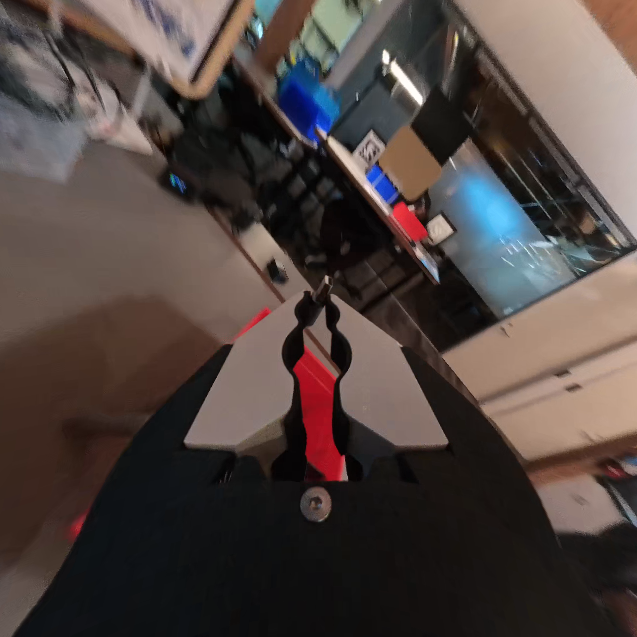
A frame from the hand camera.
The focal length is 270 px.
| shallower of the point at [362, 363] and the point at [550, 40] | point at [362, 363] |
| camera distance difference the point at [381, 7] vs the point at [40, 488] (m) | 2.77 |
| d(the point at [574, 99], the point at [381, 7]) (m) | 2.30 |
| the point at [289, 263] z distance from camera (m) | 0.78 |
| lens-to-point at [574, 99] distance (m) | 2.69 |
| the point at [472, 157] depth value (m) | 3.23 |
